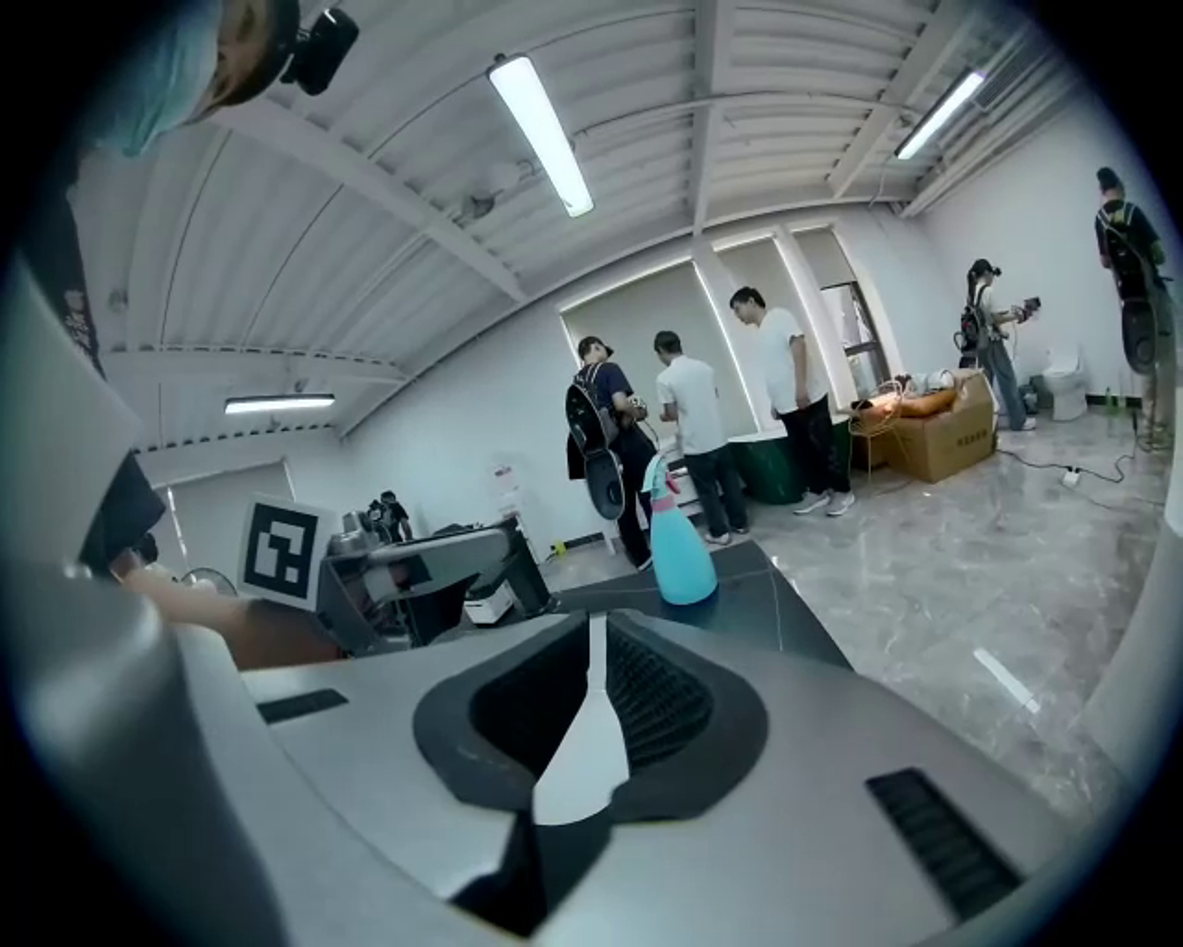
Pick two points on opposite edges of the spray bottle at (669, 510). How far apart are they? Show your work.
Actual size: about 21.2 cm
Opposite edges: (656, 457), (692, 601)
Size in the image = sqrt((692 - 656)^2 + (601 - 457)^2) = 148 px
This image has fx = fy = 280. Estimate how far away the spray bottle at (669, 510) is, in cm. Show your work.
Distance = focal length * actual size / size in the image = 280 * 21.2 / 148 = 40.1 cm
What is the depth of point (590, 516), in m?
3.130
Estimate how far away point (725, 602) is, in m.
0.343
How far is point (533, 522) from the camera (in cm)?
325.8
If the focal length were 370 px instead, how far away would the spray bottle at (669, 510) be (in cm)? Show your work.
Distance = focal length * actual size / size in the image = 370 * 21.2 / 148 = 53.0 cm
